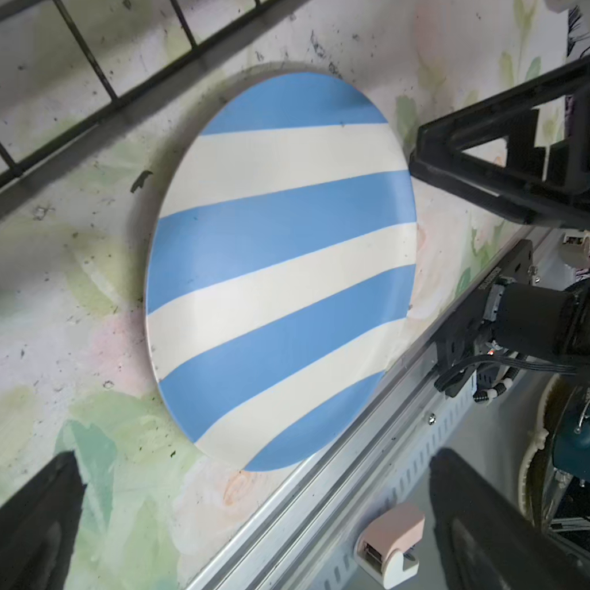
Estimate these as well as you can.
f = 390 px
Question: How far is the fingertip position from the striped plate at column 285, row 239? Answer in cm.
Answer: 13.4

